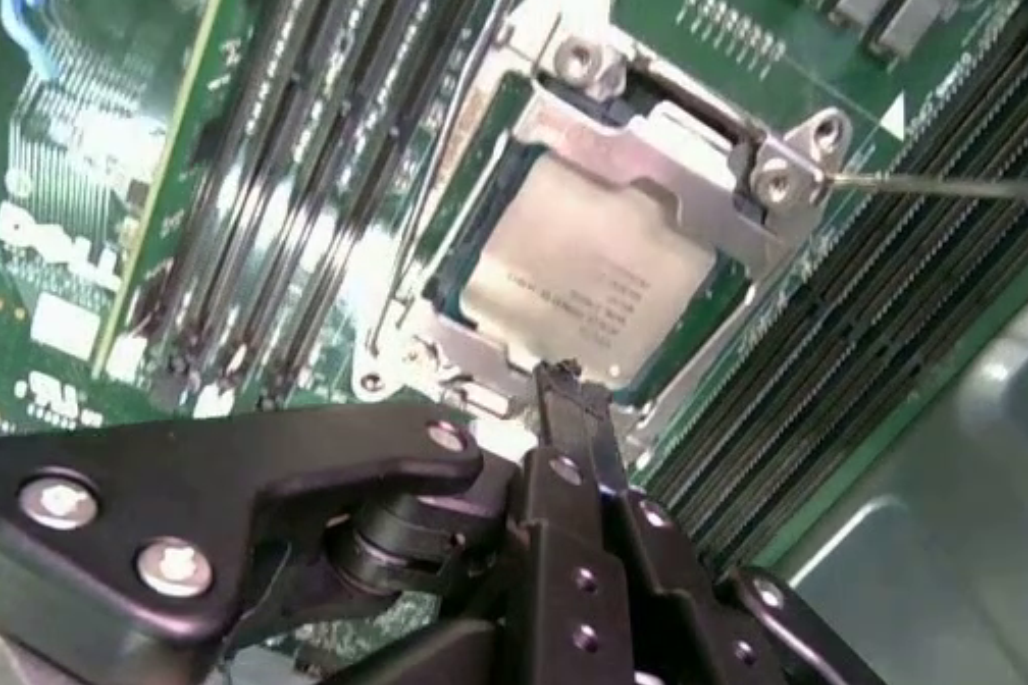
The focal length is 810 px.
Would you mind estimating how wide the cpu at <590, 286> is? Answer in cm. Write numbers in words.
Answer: Four centimetres.
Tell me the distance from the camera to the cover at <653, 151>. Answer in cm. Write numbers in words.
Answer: Fifteen centimetres.
